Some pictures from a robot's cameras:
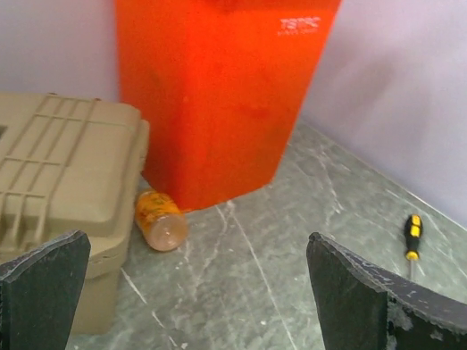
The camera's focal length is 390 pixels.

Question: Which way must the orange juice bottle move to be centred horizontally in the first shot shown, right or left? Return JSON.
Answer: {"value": "right"}

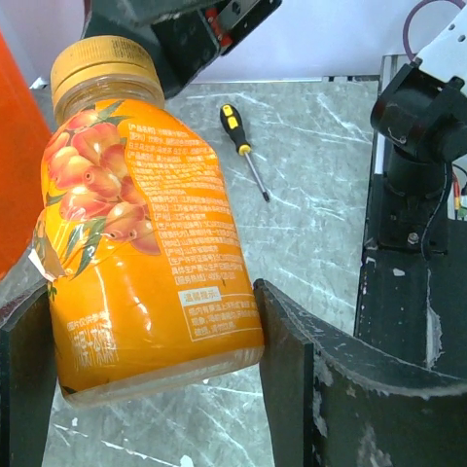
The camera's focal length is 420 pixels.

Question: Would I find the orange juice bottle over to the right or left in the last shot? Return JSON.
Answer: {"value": "left"}

